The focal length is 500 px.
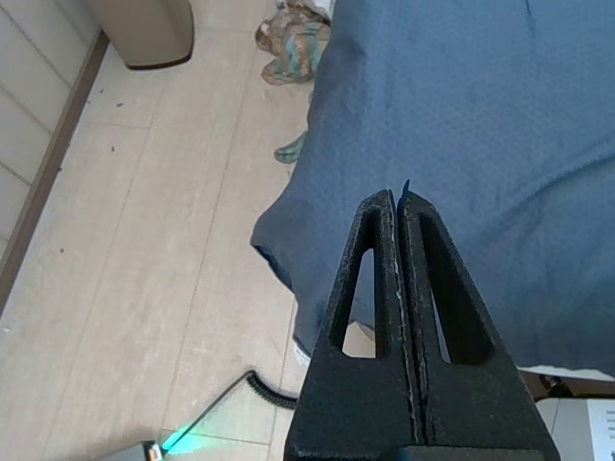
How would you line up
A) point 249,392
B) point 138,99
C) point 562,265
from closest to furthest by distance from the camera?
point 562,265, point 249,392, point 138,99

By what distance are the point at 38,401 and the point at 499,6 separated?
3.082 feet

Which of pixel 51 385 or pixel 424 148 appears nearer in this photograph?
pixel 424 148

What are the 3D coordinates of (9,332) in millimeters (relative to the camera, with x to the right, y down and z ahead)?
(-540, 186, 954)

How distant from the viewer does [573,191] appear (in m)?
0.378

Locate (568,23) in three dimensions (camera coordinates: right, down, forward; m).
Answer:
(0.240, -0.191, 0.431)

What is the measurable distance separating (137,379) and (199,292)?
0.182 meters

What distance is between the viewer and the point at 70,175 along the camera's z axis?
1.073m

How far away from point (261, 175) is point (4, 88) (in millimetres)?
455

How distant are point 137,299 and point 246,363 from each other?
24.2cm

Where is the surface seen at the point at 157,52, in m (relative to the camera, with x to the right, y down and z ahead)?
(-0.329, -0.396, 1.125)

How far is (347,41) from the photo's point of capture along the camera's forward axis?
1.524 feet

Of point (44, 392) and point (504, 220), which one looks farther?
point (44, 392)

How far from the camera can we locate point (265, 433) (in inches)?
33.65

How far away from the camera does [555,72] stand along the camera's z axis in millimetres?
412

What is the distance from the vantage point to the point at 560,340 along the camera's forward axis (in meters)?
0.392

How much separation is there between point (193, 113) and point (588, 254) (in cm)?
91.7

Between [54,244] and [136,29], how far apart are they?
18.52 inches

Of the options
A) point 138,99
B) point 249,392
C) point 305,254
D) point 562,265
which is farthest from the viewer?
point 138,99

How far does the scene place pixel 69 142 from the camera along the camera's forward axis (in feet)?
3.581

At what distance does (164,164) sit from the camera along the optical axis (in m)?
1.065

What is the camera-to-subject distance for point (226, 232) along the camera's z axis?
996 millimetres

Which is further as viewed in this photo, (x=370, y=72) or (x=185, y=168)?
(x=185, y=168)
